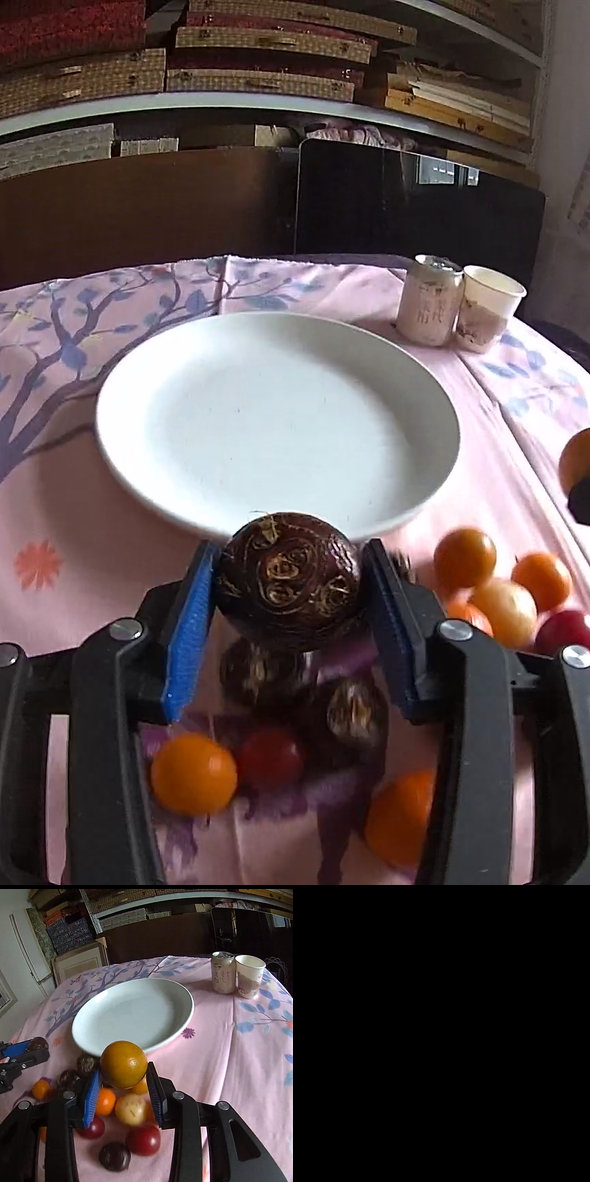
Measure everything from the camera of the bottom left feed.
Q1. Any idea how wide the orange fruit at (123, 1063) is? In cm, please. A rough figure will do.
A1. 4

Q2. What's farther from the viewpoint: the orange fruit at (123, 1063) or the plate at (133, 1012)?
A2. plate

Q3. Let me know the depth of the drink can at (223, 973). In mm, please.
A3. 273

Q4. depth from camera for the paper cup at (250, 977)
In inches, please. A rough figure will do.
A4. 9

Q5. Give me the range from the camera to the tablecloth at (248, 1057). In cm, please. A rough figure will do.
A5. 18

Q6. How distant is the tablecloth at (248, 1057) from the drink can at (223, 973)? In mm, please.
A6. 193

